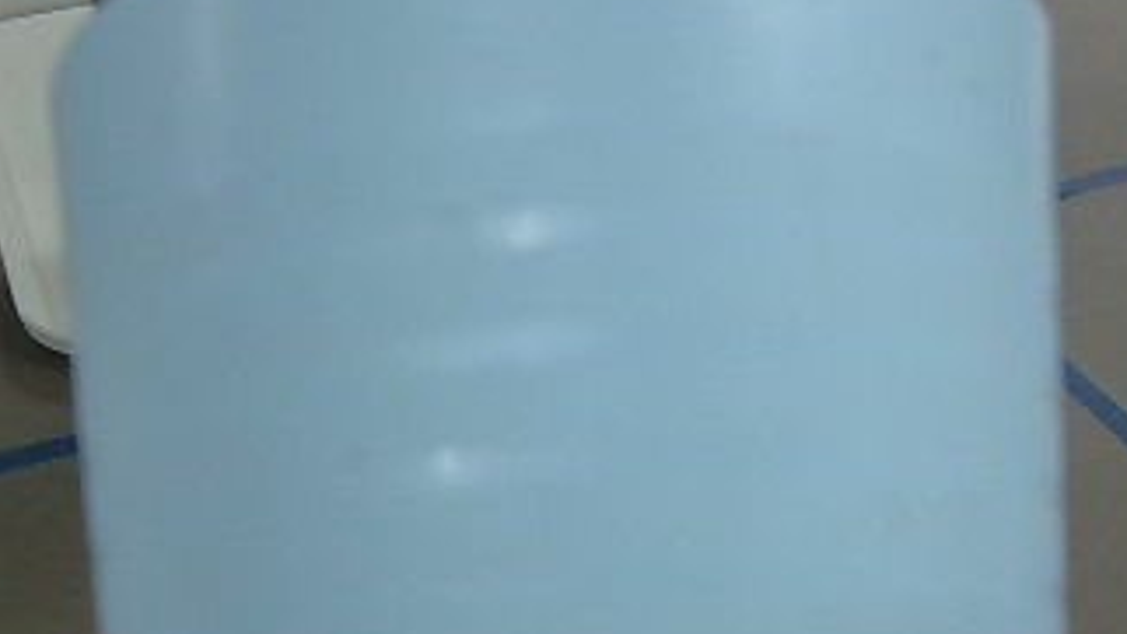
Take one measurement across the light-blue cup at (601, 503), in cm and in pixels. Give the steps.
Actual size ~ 7.2 cm
Edge pixels: (91, 516), (1057, 493)
Size in the image = sqrt((1057 - 91)**2 + (516 - 493)**2) = 966 px
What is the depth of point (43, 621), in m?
0.456
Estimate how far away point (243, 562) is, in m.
0.108
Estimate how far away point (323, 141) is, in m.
0.106
